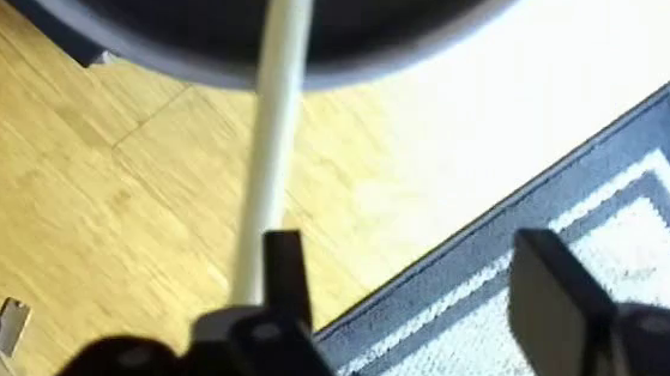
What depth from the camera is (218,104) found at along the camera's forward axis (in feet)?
4.143

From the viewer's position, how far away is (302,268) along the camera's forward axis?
149 millimetres

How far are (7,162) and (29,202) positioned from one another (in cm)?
7.1

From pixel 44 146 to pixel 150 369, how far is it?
119.9cm

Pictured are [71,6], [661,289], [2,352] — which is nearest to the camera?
[71,6]

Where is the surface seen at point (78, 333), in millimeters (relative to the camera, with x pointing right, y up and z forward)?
(-416, -236, 1391)

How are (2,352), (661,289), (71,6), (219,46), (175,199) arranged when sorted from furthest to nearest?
(661,289), (175,199), (2,352), (219,46), (71,6)

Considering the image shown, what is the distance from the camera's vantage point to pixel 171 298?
1387 millimetres

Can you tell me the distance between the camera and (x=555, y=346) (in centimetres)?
15.1

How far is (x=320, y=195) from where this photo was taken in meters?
1.376

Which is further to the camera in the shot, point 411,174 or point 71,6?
point 411,174

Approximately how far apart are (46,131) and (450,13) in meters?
1.055

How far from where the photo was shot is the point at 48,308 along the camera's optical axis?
1.363 metres

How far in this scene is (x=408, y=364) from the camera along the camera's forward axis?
1522mm

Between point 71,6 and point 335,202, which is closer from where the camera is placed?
point 71,6

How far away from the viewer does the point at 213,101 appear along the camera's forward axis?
4.125 ft

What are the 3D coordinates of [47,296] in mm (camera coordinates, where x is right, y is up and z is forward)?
(-456, -172, 1354)

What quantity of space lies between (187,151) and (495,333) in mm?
624

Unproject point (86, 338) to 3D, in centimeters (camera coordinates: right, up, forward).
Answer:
(-40.4, -24.5, 139.7)

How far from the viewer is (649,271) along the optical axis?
60.54 inches

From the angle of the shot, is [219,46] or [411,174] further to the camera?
[411,174]

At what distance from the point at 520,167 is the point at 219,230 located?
1.580 ft

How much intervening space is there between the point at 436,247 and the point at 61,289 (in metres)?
0.603
